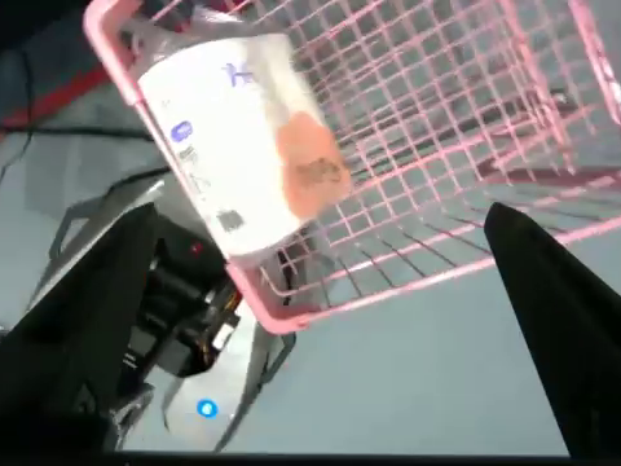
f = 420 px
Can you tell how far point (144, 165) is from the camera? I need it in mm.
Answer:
1048
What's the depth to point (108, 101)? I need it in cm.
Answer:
100.1
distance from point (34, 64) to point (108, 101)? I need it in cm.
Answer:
19.0
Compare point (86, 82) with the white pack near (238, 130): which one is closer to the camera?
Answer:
white pack near (238, 130)
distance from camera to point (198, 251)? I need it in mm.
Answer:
906
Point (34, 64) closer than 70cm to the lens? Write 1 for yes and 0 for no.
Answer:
0
